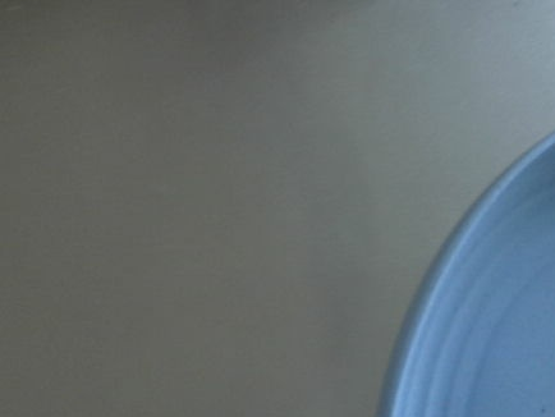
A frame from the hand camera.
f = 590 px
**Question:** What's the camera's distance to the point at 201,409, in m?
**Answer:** 0.27

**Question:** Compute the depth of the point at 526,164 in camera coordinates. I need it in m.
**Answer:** 0.16

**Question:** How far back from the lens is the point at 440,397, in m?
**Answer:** 0.17

